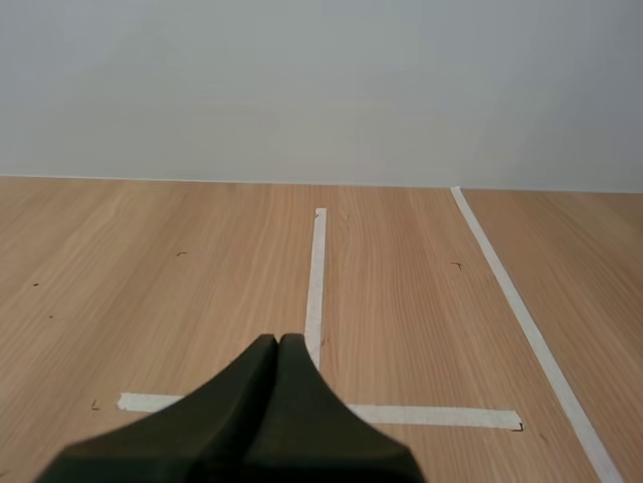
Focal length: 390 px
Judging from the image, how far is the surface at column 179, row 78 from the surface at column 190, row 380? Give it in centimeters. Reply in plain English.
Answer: Looks like 31.7 centimetres.
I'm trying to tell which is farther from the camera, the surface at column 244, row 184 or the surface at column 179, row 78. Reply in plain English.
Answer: I'd go with the surface at column 244, row 184.
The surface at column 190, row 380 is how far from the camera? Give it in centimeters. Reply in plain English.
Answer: The surface at column 190, row 380 sits about 25.3 centimetres away.
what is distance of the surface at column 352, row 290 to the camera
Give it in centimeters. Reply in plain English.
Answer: About 32.8 centimetres.
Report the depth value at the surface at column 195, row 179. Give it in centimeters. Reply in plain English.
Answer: Its depth is about 48.7 centimetres.
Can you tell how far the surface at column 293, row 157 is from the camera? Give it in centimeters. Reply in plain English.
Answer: Roughly 46.6 centimetres.
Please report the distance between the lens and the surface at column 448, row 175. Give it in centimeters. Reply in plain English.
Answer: About 47.5 centimetres.
